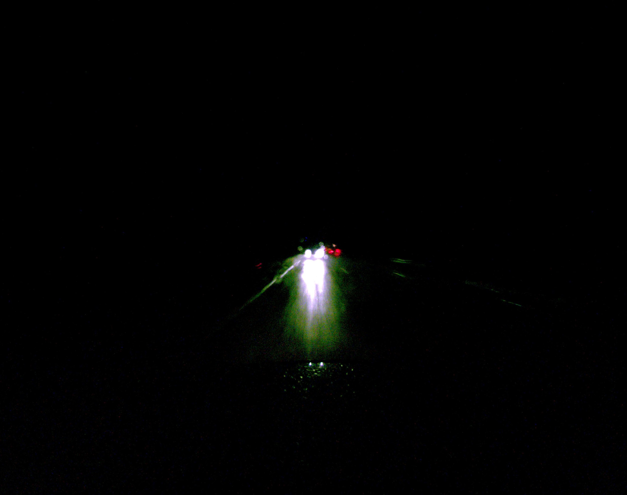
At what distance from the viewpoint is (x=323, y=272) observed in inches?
589

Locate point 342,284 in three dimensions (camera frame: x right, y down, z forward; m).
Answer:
(1.28, 1.55, 9.98)

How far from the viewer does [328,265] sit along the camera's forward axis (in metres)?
20.7

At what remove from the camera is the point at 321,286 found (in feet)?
31.7

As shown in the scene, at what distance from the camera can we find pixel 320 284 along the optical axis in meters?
9.83

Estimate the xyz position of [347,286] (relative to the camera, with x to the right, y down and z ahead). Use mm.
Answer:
(1377, 1541, 9355)

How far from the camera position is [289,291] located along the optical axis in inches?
338

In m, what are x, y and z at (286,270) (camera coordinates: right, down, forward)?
(-1.99, 1.40, 15.22)

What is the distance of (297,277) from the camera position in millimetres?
12462

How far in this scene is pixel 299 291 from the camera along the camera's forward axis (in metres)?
8.59

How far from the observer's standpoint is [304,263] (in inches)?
929

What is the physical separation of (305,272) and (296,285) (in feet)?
17.1

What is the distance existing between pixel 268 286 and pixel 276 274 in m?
2.73

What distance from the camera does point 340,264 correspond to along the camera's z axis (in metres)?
21.3

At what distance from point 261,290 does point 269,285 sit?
116 centimetres
